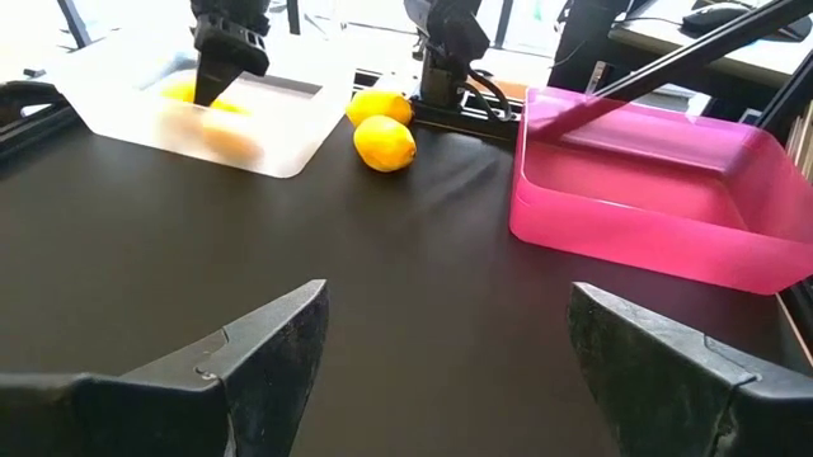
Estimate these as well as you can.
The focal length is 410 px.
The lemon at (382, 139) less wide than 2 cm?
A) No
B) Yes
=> A) No
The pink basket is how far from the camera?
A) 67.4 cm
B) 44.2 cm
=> B) 44.2 cm
